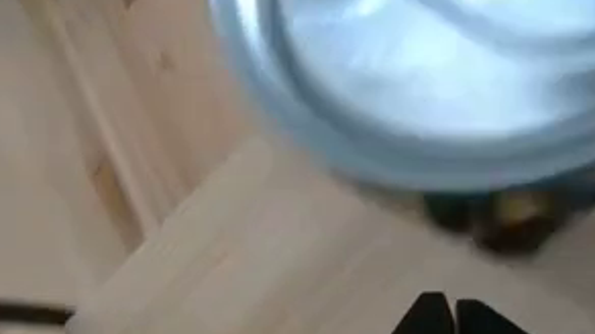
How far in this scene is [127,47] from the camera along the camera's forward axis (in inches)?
14.29

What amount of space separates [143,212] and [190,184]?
0.095 feet

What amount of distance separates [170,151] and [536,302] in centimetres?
20.2

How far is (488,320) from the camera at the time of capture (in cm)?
8.9

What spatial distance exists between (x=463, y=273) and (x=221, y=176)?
0.099 metres

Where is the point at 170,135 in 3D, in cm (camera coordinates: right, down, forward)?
(-5.8, -1.4, 32.6)

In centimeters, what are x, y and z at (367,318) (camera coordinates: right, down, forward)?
(2.2, 4.6, 19.5)

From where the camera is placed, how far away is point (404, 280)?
192mm

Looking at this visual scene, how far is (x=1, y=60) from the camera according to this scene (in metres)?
0.423

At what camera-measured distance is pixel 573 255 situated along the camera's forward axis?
0.543 ft

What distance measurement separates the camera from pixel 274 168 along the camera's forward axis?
23.1 centimetres

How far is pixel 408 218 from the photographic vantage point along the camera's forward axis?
0.197 meters

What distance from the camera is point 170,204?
313mm

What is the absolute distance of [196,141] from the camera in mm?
316

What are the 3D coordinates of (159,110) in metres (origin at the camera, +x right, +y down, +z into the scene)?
(-0.064, -0.026, 0.335)
